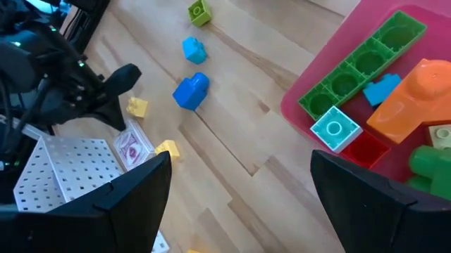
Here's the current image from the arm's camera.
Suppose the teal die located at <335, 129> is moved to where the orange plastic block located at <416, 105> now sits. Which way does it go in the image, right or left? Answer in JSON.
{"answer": "right"}
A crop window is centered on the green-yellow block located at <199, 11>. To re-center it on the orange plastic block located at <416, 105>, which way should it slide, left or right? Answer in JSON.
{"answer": "right"}
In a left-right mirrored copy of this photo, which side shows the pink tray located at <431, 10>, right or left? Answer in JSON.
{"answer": "left"}
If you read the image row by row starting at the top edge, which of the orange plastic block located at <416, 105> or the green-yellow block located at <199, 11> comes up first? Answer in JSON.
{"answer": "the green-yellow block"}
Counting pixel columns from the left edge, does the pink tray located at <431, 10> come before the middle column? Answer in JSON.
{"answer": "no"}
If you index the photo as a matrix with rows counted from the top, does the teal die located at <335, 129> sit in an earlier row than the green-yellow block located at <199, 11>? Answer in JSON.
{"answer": "no"}
